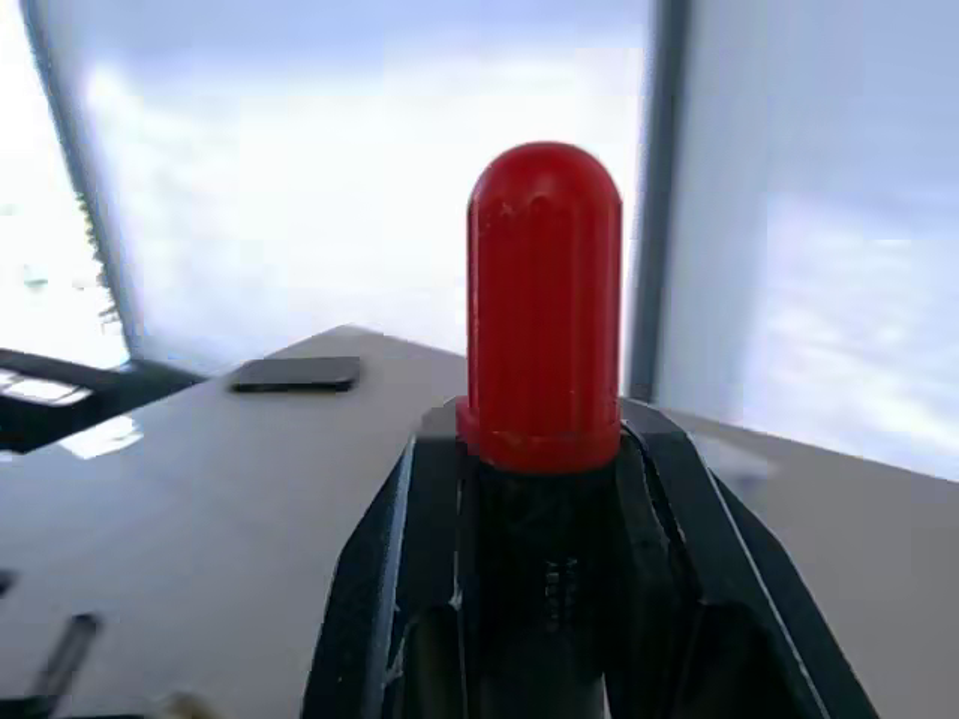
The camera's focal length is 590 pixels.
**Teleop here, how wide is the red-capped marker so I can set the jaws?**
approx. 0.018 meters

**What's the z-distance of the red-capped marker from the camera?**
approx. 0.065 meters

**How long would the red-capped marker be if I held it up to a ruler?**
approx. 0.037 meters

